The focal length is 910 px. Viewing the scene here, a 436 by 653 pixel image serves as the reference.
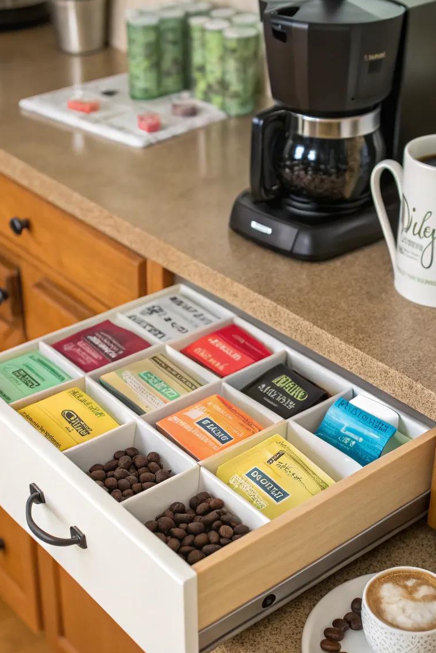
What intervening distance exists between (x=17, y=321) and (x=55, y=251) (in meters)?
0.22

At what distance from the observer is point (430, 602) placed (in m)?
0.85

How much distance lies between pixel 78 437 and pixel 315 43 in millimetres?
550

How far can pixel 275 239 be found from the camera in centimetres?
123

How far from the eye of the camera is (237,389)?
3.67 ft

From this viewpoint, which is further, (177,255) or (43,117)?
(43,117)

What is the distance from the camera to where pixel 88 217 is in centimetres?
140

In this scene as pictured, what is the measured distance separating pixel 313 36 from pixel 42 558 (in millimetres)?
1075

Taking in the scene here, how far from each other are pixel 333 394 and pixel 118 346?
28 centimetres

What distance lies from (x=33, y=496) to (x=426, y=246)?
534mm

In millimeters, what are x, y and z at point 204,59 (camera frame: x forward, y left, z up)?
(1797, 26, 529)

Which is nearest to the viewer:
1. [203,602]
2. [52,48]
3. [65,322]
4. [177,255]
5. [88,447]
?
[203,602]

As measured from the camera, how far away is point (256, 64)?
1.78 meters

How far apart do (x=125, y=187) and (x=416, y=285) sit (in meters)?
0.54

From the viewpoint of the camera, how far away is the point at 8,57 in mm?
2078

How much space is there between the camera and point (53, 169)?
1.51m

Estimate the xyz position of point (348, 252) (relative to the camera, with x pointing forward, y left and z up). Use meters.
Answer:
(1.25, -0.18, 0.10)

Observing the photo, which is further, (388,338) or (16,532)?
(16,532)

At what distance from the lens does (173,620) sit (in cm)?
80

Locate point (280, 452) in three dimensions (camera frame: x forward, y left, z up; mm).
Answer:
(975, -67, -135)

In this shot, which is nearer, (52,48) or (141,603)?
(141,603)

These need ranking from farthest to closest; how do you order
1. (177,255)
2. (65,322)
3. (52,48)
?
(52,48), (65,322), (177,255)

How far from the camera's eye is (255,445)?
989 millimetres
